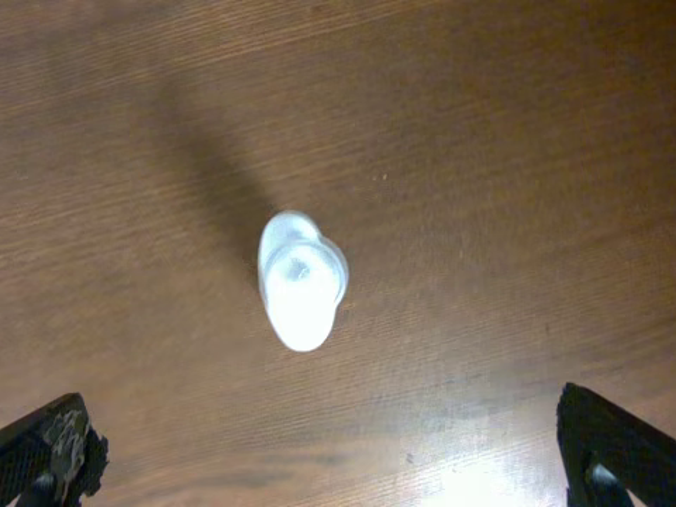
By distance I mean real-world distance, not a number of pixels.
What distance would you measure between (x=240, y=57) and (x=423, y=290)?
19.6 cm

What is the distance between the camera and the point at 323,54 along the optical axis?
304 mm

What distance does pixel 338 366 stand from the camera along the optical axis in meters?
0.297

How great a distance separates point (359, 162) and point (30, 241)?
218 millimetres

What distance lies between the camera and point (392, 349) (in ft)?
0.992

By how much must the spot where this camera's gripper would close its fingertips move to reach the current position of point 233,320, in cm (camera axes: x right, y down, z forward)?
(-6.1, 0.8, 19.5)

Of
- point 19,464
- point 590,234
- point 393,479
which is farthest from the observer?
point 590,234

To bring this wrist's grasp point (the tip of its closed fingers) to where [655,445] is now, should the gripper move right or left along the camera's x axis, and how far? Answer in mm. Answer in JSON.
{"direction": "right", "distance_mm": 56}

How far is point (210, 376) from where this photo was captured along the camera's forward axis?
0.287 m

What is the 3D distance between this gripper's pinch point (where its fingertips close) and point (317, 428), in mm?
215

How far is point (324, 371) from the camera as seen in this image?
296mm

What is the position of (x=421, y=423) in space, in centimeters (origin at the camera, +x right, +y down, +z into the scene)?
(5.4, 11.1, 30.3)

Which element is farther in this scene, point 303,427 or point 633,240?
point 633,240

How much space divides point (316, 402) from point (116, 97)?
23.6cm

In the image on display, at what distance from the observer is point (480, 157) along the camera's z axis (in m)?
0.315

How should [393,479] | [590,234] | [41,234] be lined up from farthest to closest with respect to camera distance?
[590,234] → [393,479] → [41,234]

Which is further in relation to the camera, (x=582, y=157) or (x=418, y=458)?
(x=582, y=157)

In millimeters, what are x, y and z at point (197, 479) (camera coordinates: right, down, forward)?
(-89, 143, 283)

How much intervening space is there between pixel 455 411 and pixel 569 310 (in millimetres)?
104

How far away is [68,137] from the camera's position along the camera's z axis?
11.08 inches

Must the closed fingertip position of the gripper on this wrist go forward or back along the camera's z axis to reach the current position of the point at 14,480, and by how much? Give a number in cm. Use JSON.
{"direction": "back", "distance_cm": 2.6}

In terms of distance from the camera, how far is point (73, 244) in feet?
0.915

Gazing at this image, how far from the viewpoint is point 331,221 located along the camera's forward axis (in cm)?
30.0

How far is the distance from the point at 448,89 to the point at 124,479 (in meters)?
0.331

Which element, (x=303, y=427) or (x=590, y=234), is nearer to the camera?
(x=303, y=427)

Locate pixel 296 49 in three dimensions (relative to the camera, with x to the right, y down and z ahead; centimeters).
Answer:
(-2.8, -13.6, 30.2)

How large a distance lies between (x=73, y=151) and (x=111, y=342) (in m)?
0.125
